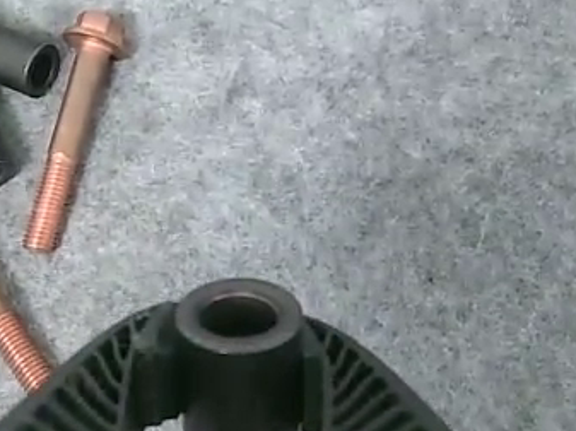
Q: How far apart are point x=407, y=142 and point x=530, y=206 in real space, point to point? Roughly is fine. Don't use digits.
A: four centimetres
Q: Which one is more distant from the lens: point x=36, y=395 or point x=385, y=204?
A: point x=385, y=204
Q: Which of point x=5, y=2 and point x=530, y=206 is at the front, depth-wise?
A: point x=530, y=206
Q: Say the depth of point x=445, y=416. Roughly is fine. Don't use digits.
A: twenty-one centimetres
